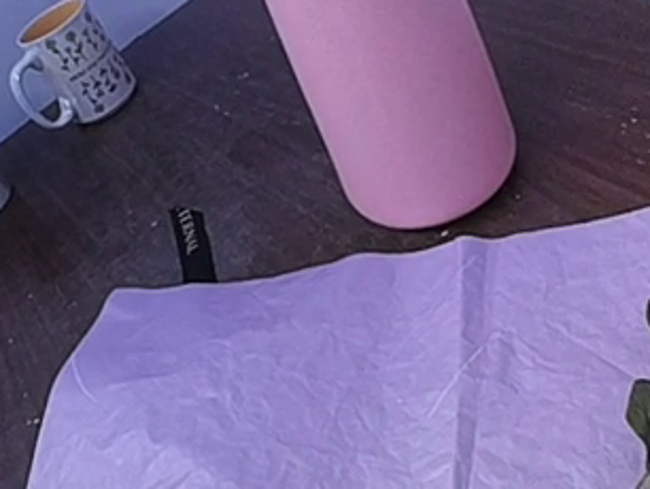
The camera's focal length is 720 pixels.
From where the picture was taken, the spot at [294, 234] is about 51.3cm away.
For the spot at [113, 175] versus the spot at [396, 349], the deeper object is the spot at [113, 175].
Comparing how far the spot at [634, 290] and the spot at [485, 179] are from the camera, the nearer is the spot at [634, 290].
